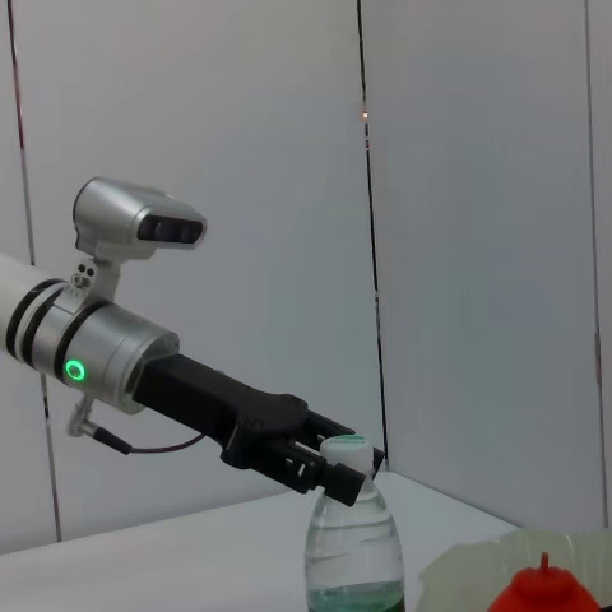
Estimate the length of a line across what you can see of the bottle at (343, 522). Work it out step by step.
Actual span ≈ 5.2 cm
Edges: (310, 522), (394, 522)
Apparent span = 394 − 310 = 84 px
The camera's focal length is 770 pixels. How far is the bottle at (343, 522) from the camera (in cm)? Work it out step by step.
Depth = focal length × actual span ÷ apparent span = 770 × 5.2 ÷ 84 = 47.7 cm
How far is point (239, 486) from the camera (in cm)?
95.7
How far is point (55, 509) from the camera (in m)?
0.861
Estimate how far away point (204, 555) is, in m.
0.781
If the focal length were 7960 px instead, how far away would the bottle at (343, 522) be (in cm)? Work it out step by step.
Depth = focal length × actual span ÷ apparent span = 7960 × 5.2 ÷ 84 = 492.8 cm
